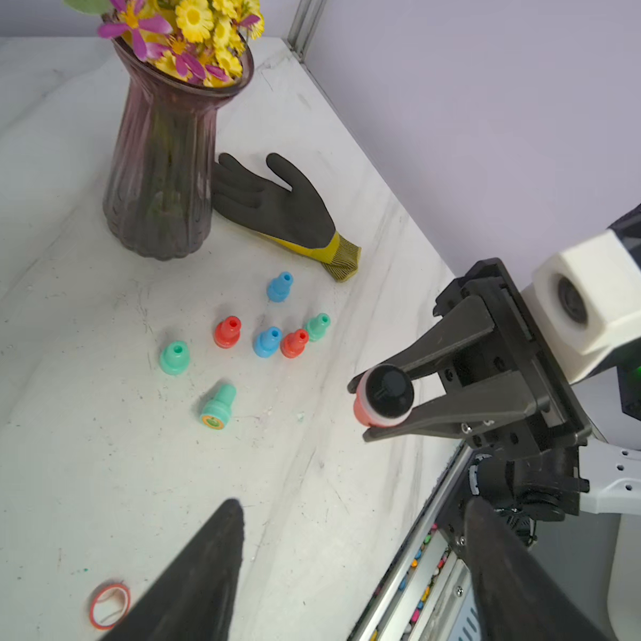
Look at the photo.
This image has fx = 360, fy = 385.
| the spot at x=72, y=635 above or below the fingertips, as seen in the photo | below |
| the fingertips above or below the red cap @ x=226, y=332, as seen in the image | below |
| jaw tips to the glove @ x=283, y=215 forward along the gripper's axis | 44cm |
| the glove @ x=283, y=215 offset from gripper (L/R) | left: 10cm |
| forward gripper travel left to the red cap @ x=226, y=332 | 27cm |
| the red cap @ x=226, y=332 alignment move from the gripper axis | left: 14cm, then down: 10cm |
